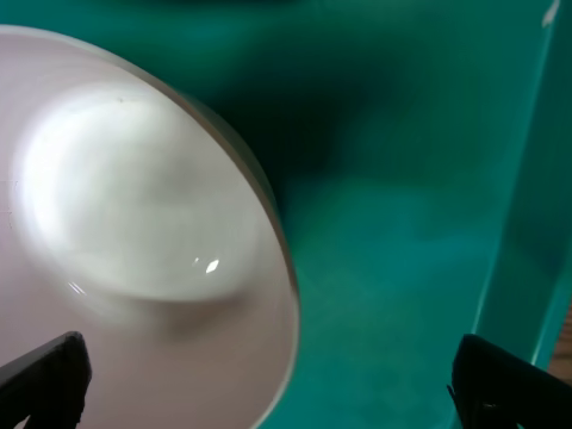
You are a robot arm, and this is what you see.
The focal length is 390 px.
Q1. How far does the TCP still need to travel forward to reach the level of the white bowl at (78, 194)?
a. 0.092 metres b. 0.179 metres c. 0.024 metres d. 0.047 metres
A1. d

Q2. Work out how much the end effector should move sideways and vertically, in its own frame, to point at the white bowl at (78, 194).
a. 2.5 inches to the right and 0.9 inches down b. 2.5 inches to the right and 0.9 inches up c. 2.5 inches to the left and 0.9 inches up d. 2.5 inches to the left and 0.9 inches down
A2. c

